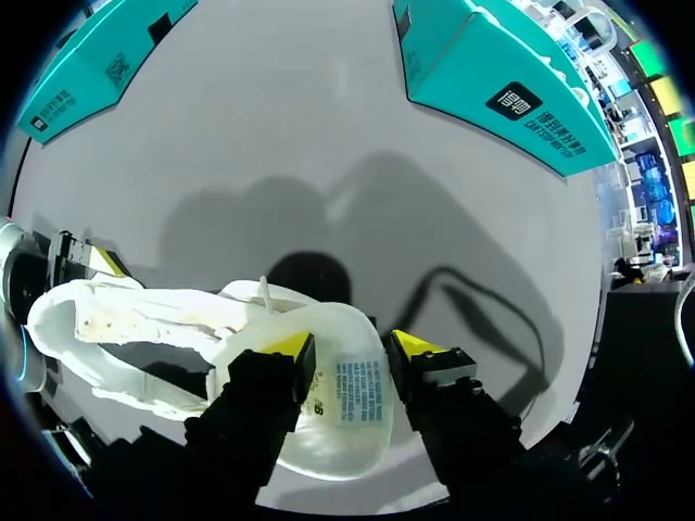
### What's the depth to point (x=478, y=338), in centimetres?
21.4 centimetres

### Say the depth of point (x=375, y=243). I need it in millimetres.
195 millimetres

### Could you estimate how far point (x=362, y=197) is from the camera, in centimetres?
19.5 centimetres

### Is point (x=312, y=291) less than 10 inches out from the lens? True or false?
True

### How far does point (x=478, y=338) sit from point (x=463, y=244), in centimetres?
10.7 centimetres

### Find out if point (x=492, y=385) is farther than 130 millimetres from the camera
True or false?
True

